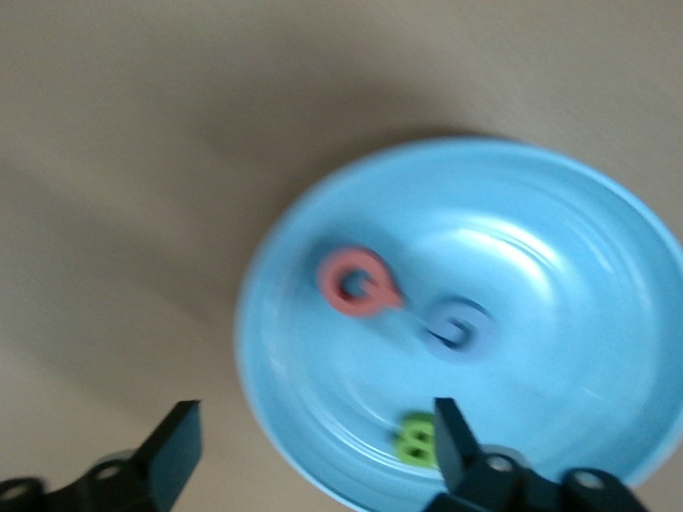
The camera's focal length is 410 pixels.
<question>What is the blue plate at (504,229)'s position relative to the fingertips, in the tool frame? Report lengths in cm. No need to be exact. Just the number. Count right and down and forward as positive.</question>
<answer>+8, -7, +2</answer>
